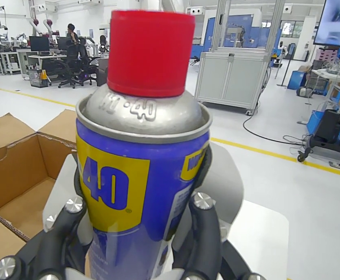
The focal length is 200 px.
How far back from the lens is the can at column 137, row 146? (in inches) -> 2.8
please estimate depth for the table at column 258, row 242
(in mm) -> 447
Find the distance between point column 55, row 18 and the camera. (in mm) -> 5619
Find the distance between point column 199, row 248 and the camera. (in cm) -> 6.9
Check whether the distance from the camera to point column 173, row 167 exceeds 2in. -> Yes
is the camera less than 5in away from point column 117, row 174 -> Yes
